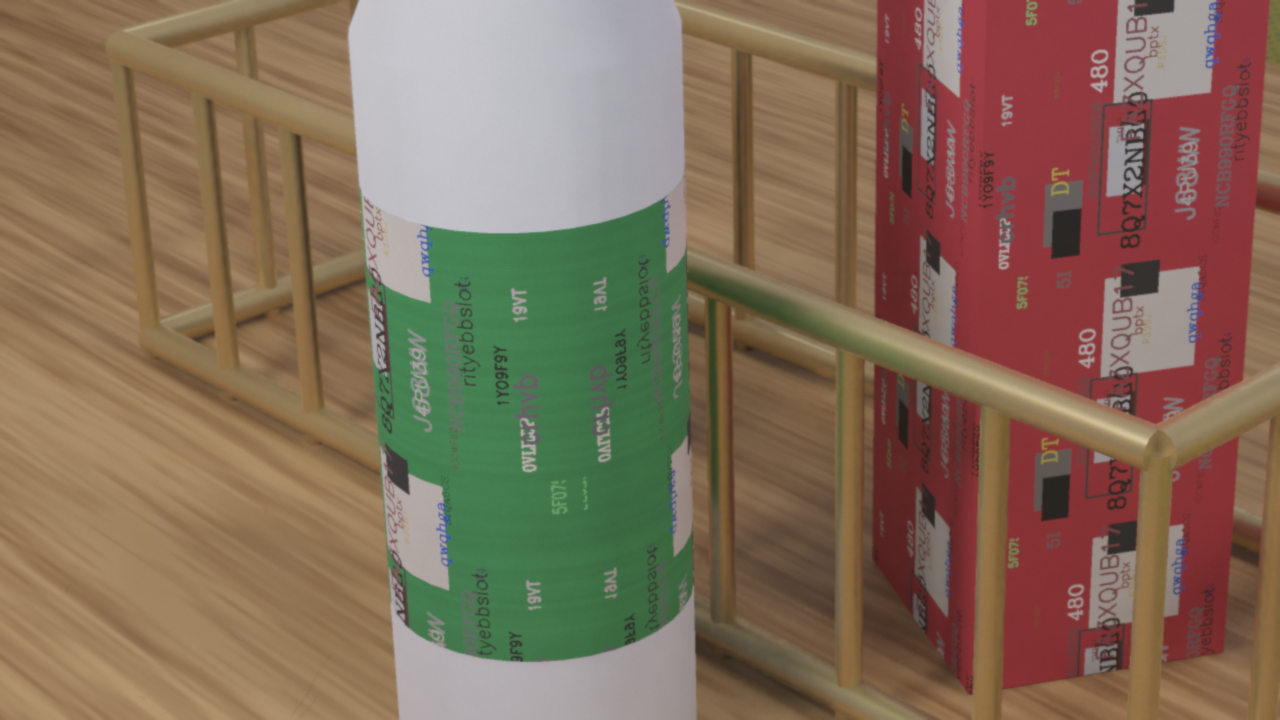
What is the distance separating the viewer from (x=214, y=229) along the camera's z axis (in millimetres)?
858

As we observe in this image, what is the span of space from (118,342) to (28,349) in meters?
0.03

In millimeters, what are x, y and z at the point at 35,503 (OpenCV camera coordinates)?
(-181, 43, 821)

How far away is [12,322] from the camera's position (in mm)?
946

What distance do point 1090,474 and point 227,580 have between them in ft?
0.81

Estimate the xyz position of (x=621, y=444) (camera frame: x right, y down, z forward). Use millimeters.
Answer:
(-4, 20, 635)

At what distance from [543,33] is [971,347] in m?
0.15

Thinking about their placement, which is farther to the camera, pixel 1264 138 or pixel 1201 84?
pixel 1264 138

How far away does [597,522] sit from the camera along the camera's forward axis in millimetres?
640

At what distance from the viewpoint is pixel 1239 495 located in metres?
0.81

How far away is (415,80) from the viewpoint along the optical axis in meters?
0.60

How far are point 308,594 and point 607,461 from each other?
0.16m

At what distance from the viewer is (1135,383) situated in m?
0.68

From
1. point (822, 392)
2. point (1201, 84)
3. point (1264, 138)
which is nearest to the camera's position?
point (1201, 84)

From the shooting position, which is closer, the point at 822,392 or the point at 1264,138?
the point at 822,392

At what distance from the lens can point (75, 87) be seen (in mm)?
1174

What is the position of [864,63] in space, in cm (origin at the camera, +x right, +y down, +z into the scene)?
(6.8, -8.9, 82.3)

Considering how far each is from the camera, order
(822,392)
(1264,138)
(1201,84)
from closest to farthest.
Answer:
(1201,84) < (822,392) < (1264,138)

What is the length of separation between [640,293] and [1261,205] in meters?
0.20

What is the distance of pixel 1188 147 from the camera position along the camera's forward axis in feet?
2.16

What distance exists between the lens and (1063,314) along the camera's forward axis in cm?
66.9

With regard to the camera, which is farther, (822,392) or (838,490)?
(822,392)

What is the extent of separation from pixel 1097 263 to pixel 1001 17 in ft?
0.23
